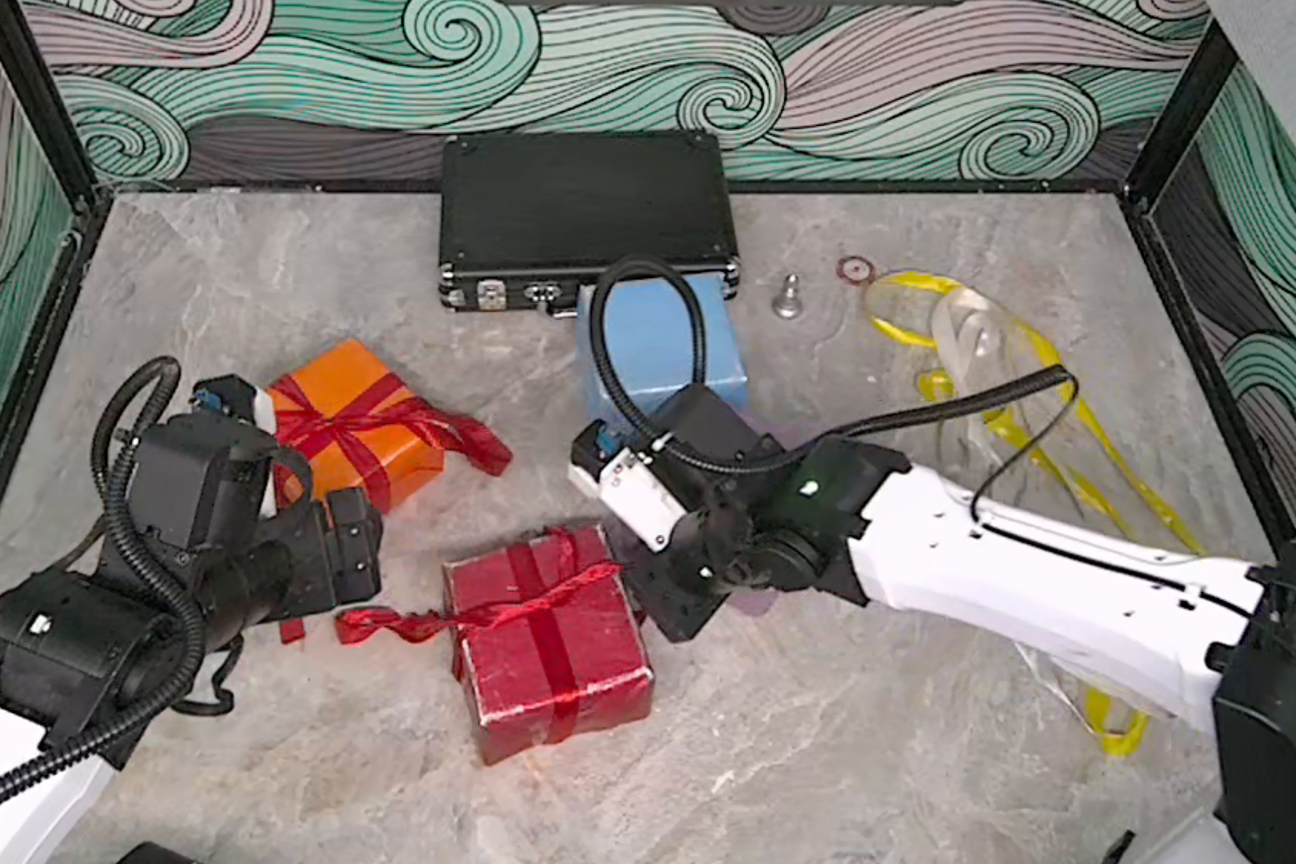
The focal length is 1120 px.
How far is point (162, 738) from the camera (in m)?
0.859
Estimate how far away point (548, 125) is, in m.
1.215
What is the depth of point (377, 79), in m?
1.191
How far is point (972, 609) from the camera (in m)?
0.548
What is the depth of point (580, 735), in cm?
84.4
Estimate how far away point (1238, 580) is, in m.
0.475
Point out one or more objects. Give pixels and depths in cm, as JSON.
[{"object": "black hard case", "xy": [554, 217], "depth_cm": 116.1}]
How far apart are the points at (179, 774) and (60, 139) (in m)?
0.683
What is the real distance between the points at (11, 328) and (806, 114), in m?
0.858
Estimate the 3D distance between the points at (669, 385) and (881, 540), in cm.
42.2
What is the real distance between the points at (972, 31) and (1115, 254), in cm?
28.9
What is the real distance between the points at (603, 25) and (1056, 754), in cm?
75.0
